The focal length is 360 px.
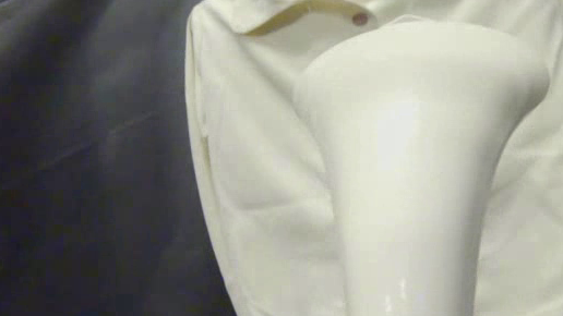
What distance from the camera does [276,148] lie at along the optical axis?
0.340 metres

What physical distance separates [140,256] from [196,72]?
29.2 centimetres

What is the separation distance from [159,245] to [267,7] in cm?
38.2

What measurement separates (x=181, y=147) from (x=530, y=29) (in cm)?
48.5

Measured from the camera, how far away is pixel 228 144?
1.189ft

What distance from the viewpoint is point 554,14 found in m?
0.234

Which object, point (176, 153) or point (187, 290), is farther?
point (176, 153)

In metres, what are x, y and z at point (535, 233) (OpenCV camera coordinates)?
(0.213, 0.067, 0.242)

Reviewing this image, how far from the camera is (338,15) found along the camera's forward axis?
1.015 ft

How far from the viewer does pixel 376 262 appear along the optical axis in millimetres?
86

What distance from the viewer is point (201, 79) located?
1.245 feet

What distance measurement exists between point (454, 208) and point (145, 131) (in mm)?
517

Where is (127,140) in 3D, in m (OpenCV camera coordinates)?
(-0.238, -0.046, 0.508)

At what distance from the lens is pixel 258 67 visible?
0.344 m

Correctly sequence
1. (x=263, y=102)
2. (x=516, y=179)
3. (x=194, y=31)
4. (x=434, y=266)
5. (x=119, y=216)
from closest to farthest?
(x=434, y=266) < (x=516, y=179) < (x=263, y=102) < (x=194, y=31) < (x=119, y=216)

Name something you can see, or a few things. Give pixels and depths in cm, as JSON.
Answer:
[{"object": "white garment steamer", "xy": [414, 222], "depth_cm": 8.4}]

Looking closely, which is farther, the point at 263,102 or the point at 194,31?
the point at 194,31

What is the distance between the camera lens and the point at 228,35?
358 millimetres
